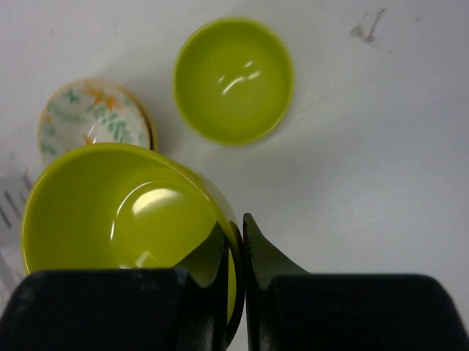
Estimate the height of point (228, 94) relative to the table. Relative to the table, the height of point (228, 94) is 22 millimetres.
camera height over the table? The lens's height over the table is 317 millimetres.
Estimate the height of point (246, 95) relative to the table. Measured up from the table, point (246, 95) is at 19 millimetres.
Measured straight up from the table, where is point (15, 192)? Measured up from the table, point (15, 192) is at 29 millimetres.
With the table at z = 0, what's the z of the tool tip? The fingertips are 175 millimetres off the table.
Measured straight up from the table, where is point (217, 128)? Relative to the table, the height of point (217, 128) is 40 millimetres.
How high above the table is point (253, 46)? Relative to the table, the height of point (253, 46) is 31 millimetres.
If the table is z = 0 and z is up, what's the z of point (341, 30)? Relative to the table, the height of point (341, 30) is 0 millimetres.
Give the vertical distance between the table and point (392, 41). Relative to the table, the height of point (392, 41) is 0 millimetres.
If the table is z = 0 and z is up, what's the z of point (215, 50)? Measured up from the table, point (215, 50) is at 38 millimetres.
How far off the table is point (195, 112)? Relative to the table, the height of point (195, 112) is 45 millimetres.
